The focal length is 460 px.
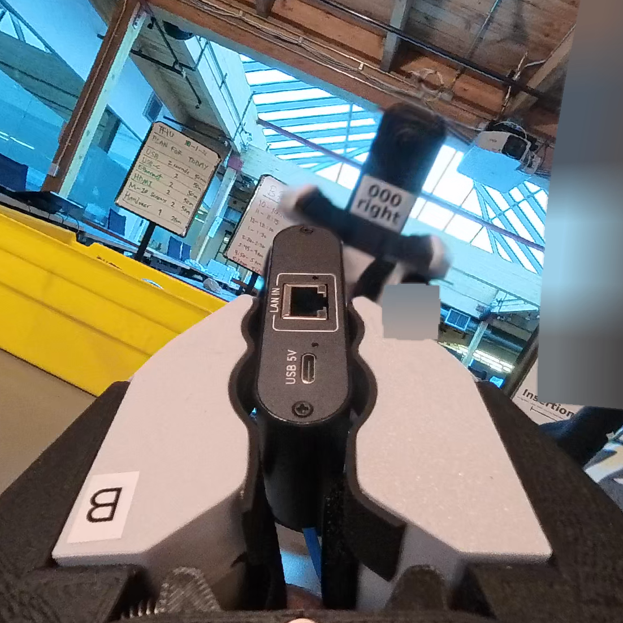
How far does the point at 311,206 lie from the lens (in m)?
0.211

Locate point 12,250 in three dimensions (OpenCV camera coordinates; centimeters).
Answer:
(-23.7, -4.6, 36.0)

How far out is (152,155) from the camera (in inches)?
61.44

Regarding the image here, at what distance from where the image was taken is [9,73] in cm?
501.8

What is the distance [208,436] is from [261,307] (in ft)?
0.159

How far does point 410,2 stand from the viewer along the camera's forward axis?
3466mm

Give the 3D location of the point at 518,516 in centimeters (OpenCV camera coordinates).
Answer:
(3.0, 3.0, 6.6)

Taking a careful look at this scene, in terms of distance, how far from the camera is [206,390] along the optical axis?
90 mm

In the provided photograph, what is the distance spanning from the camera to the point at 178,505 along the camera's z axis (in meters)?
0.067

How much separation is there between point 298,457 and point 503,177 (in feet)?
14.332

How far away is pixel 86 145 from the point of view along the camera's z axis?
453.4 centimetres

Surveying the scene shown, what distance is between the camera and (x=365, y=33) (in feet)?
14.313

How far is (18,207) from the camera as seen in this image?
243.1 cm

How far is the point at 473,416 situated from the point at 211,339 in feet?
0.194

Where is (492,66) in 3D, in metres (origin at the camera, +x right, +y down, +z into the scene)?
(1.561, -2.105, 4.103)
